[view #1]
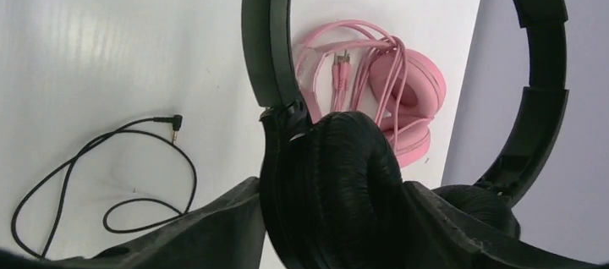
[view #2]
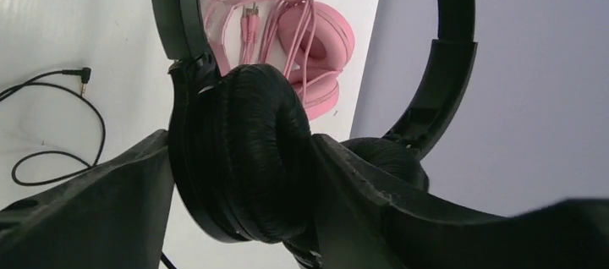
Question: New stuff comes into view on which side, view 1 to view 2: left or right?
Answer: right

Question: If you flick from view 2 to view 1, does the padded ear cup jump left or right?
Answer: right

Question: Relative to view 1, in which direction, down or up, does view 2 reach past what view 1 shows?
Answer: down

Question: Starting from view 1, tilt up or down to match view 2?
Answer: down

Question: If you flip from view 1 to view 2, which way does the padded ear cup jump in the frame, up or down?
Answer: up

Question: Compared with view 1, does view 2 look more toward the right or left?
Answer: right

